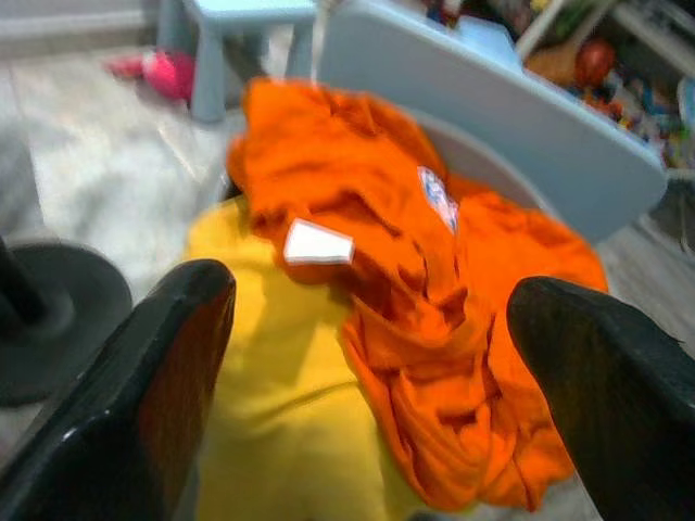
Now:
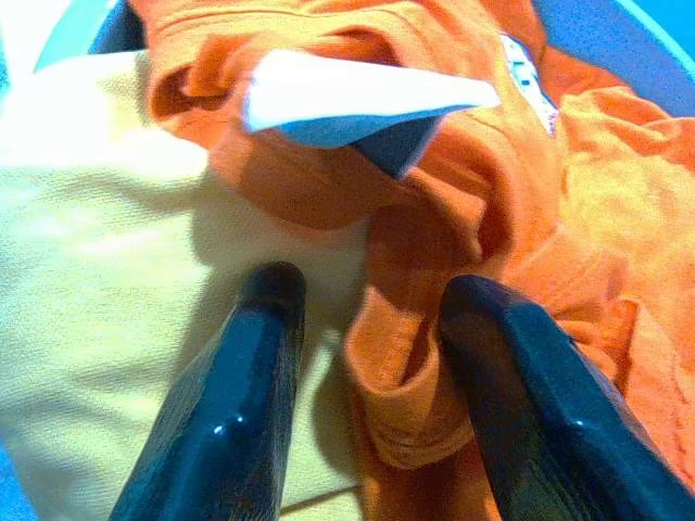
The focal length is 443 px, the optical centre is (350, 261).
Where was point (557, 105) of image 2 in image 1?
[458, 206]
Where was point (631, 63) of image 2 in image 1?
[496, 181]
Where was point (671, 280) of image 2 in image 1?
hidden
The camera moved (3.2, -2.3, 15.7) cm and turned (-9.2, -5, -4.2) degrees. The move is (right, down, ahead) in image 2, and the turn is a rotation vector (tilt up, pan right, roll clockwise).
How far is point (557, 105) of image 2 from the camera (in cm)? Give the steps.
In image 1: (458, 206)
Lens distortion: small
Without the rotation = (458, 206) rotated by (9.2, 5, 4.2) degrees = (511, 139)
Disparity in x = 511 - 557 = -46 px
Pixels from centre = 511 - 350 = 161 px
Depth = (focal length * move right - pixels from centre * move ahead) / disparity = (443 * 3.2 - 161 * 15.7) / (-46) = (1417.6 - 2527.7) / (-46) = -1110.1 / (-46) = 24.1 cm
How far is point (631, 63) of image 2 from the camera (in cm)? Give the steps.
In image 1: (496, 181)
Lens distortion: small
Without the rotation = (496, 181) rotated by (9.2, 5, 4.2) degrees = (556, 114)
Disparity in x = 556 - 631 = -75 px
Pixels from centre = 556 - 350 = 206 px
Depth = (focal length * move right - pixels from centre * move ahead) / disparity = (443 * 3.2 - 206 * 15.7) / (-75) = (1417.6 - 3234.2) / (-75) = -1816.6 / (-75) = 24.2 cm
